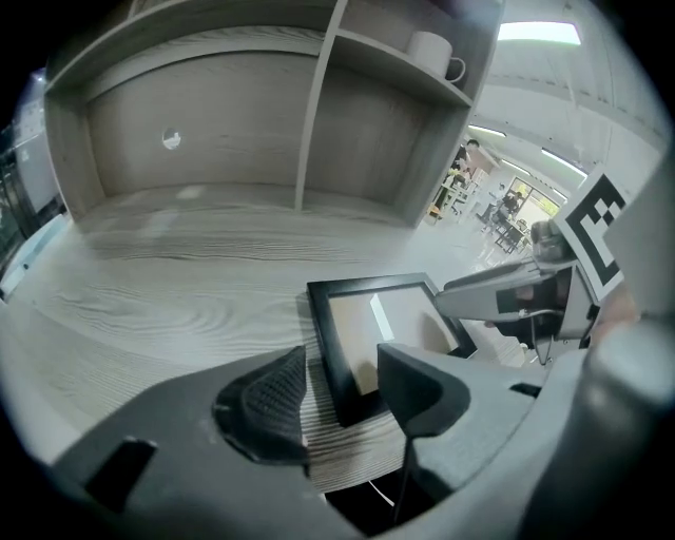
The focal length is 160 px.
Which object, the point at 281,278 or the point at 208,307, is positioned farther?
the point at 281,278

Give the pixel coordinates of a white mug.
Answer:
(432,54)

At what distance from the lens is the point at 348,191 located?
37.5 centimetres

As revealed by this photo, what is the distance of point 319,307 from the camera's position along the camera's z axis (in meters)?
0.12

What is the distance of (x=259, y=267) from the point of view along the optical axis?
6.03 inches

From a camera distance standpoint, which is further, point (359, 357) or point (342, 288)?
point (342, 288)

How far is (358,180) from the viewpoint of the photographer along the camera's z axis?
14.15 inches

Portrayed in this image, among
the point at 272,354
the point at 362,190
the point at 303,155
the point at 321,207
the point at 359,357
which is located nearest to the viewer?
the point at 272,354

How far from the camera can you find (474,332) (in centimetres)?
14.6

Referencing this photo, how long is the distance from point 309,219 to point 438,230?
0.33m

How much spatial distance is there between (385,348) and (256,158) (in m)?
0.39

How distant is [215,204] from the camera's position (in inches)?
8.68

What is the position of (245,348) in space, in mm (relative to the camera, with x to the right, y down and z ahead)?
(-68, 58, 98)

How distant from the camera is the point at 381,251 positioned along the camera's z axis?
224mm

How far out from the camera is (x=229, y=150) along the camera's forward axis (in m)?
0.24

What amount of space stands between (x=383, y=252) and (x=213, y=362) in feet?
0.73

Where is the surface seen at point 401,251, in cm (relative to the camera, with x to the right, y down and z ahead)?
(9.6, -2.6, 23.8)

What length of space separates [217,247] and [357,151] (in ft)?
1.09
